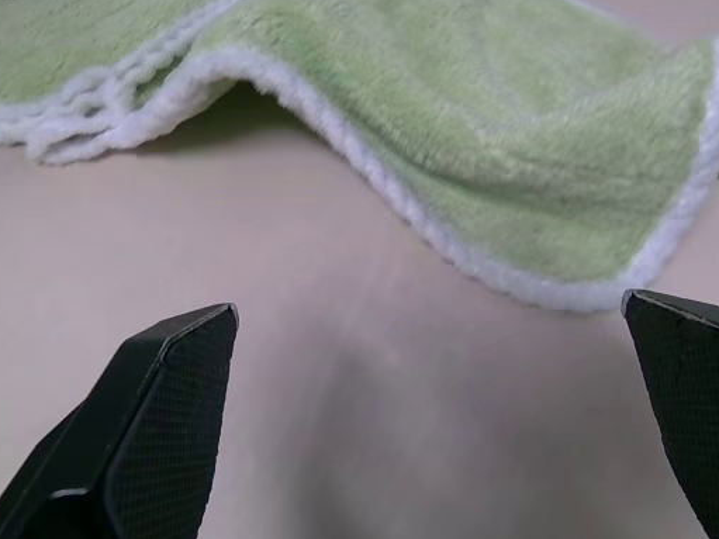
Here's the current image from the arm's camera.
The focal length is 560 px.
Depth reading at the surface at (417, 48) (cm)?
19.9
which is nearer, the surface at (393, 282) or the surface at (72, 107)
surface at (393, 282)
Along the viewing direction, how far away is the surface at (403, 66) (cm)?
18.1
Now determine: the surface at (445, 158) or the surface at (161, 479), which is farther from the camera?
surface at (445, 158)
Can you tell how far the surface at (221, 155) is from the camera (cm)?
18.6
